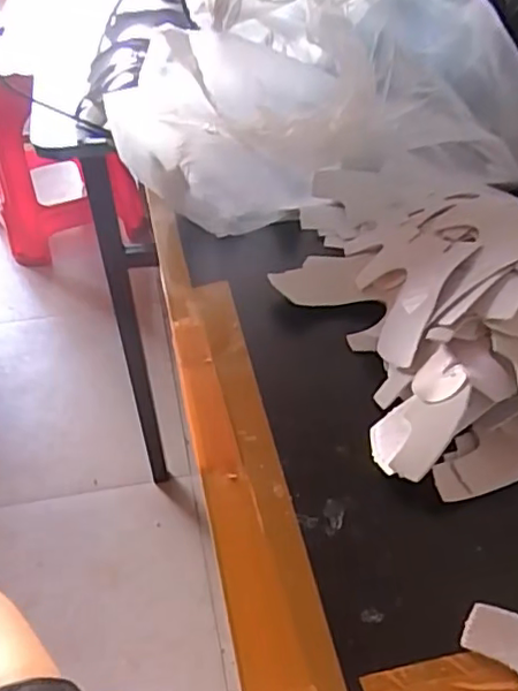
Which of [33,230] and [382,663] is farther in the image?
[33,230]

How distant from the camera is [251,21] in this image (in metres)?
0.513

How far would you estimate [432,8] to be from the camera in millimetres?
520

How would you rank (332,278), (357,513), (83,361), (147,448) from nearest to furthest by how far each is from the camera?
(357,513)
(332,278)
(147,448)
(83,361)

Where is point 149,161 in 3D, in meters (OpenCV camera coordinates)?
(-0.086, -0.140, 0.527)

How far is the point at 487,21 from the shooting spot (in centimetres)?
52.1

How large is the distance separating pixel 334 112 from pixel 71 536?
95.1 cm

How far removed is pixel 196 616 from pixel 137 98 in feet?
2.587

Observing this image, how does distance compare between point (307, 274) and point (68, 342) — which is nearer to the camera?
point (307, 274)

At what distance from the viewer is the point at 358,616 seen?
292mm

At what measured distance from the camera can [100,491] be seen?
4.103ft

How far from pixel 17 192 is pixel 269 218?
1.422 m

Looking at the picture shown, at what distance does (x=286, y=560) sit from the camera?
318 millimetres

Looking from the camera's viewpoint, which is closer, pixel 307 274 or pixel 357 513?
pixel 357 513

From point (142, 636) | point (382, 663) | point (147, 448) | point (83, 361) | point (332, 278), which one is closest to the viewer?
point (382, 663)

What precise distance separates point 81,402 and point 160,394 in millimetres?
195

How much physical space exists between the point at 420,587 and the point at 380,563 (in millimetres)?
22

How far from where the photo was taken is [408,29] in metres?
0.526

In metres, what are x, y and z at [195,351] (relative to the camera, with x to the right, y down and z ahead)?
(-0.043, 0.005, 0.442)

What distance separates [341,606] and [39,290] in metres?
1.592

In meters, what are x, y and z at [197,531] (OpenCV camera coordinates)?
(-0.115, 0.349, 1.185)

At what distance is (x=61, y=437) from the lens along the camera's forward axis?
137.0 centimetres

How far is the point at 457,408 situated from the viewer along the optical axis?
346 millimetres
